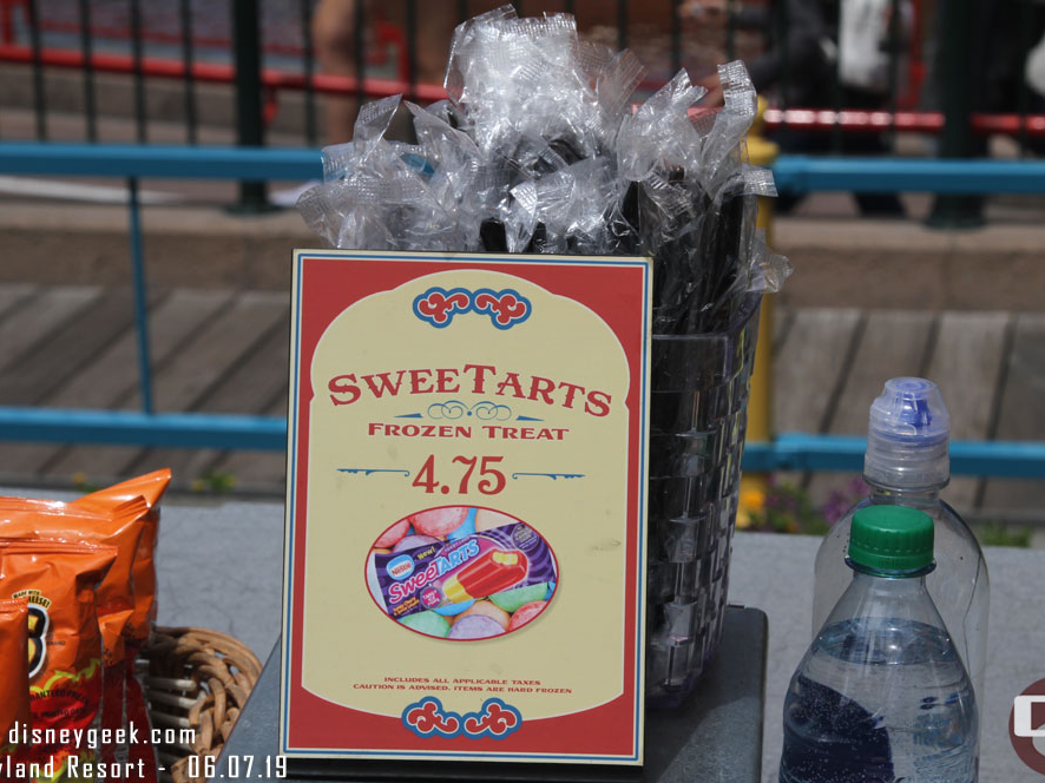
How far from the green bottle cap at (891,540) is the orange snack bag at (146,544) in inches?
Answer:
Approx. 12.1 inches
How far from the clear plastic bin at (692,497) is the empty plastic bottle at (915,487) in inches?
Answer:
Approx. 3.4 inches
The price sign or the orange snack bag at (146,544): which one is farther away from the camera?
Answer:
The orange snack bag
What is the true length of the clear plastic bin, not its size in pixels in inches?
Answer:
Approx. 5.9 inches
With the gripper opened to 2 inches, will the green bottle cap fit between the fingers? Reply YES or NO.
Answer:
YES
